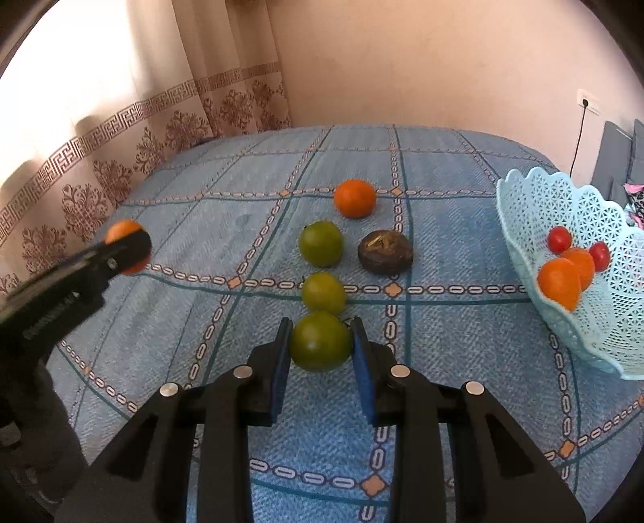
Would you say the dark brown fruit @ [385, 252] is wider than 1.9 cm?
Yes.
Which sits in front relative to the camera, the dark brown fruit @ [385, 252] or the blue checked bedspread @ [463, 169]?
dark brown fruit
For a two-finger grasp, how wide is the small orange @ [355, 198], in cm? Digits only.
4.0
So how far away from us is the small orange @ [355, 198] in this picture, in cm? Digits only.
21.4
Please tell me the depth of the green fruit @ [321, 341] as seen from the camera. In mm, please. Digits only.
101
